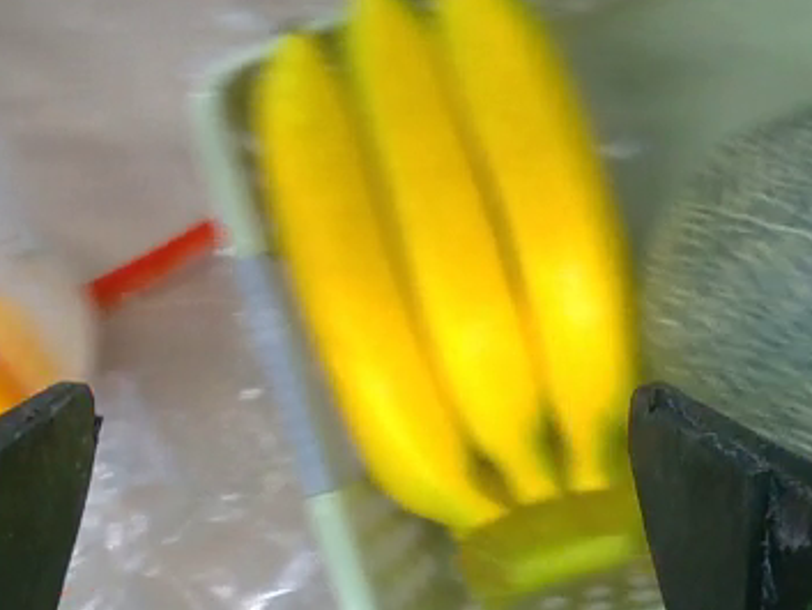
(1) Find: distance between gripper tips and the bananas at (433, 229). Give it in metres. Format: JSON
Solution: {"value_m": 0.128}
